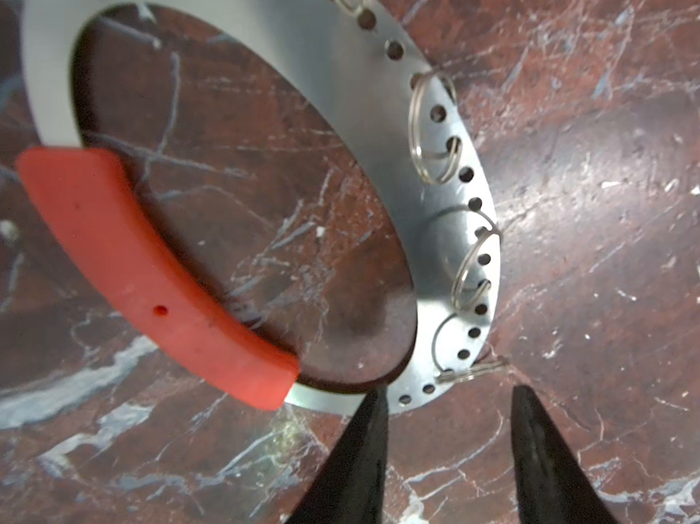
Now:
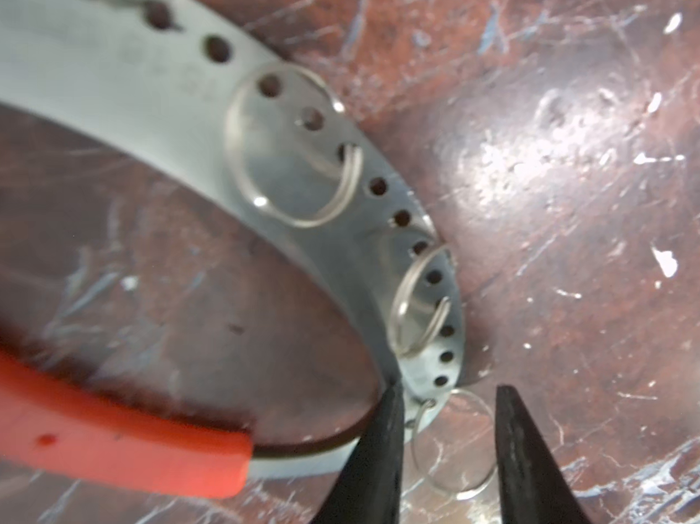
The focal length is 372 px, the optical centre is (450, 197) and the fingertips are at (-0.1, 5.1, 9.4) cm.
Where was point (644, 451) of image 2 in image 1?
[671, 464]
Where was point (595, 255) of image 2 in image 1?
[652, 265]
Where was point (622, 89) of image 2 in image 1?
[688, 135]
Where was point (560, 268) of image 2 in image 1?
[623, 271]
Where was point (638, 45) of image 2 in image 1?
out of view
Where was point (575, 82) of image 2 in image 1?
[655, 126]
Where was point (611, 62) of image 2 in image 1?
[682, 114]
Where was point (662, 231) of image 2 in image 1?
out of view
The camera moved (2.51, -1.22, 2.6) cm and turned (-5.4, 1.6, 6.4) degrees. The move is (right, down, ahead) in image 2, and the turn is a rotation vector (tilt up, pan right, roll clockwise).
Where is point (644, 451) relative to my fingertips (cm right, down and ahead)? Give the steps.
Same point in image 1: (671, 464)
Lens distortion: small
Corrected for the turn = (671, 464) rotated by (5.4, -1.6, -6.4) degrees = (670, 387)
Parallax in y = 387 - 451 = -64 px
Pixels from centre = 387 - 197 = 190 px
Depth = (focal length × move down - pixels from centre × move ahead) / parallax = (372 × (-1.22) - 190 × 2.6) / (-64) = (-453.84 - 494) / (-64) = -947.84 / (-64) = 14.8 cm
Right of the camera ≈ 7.7 cm
Down from the camera ≈ 9.5 cm
From the fingertips = (right, down, depth) - fingertips = (7.7, 9.5, 14.8) - (-0.1, 5.1, 9.4) = (7.8, 4.4, 5.4) cm
Between the fingers? no
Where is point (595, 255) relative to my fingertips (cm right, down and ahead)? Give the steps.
Same point in image 1: (652, 265)
Lens distortion: small
Corrected for the turn = (652, 265) rotated by (5.4, -1.6, -6.4) degrees = (641, 207)
Parallax in y = 207 - 255 = -48 px
Pixels from centre = 207 - 197 = 10 px
Depth = (focal length × move down - pixels from centre × move ahead) / parallax = (372 × (-1.22) - 10 × 2.6) / (-48) = (-453.84 - 26) / (-48) = -479.84 / (-48) = 10.0 cm
Right of the camera = (x - centre x) × depth / focal length = (595 - 450) × 10.0 / 372 = 3.9 cm
Down from the camera = (y - centre y) × depth / focal length = (255 - 197) × 10.0 / 372 = 1.6 cm
From the fingertips = (right, down, depth) - fingertips = (3.9, 1.6, 10.0) - (-0.1, 5.1, 9.4) = (4.0, -3.5, 0.6) cm
Between the fingers? no
